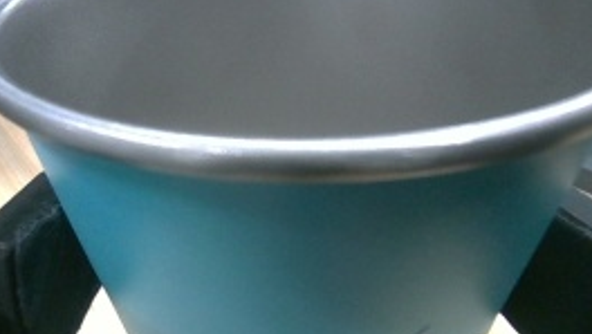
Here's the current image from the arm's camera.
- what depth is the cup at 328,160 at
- 3.7 centimetres
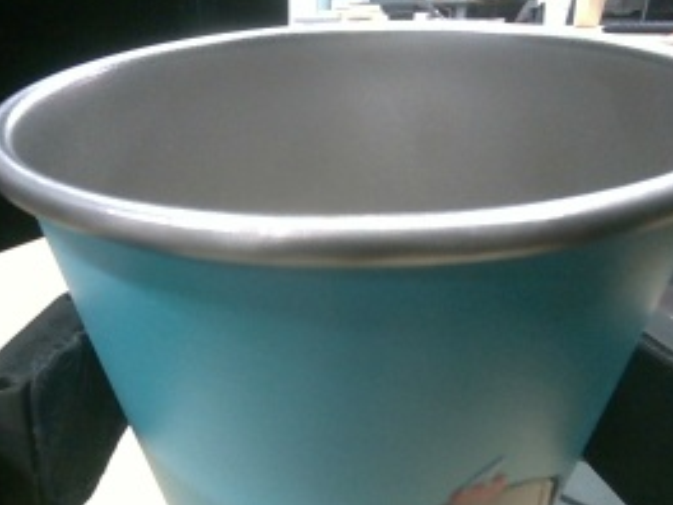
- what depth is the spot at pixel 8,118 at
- 6.1 centimetres
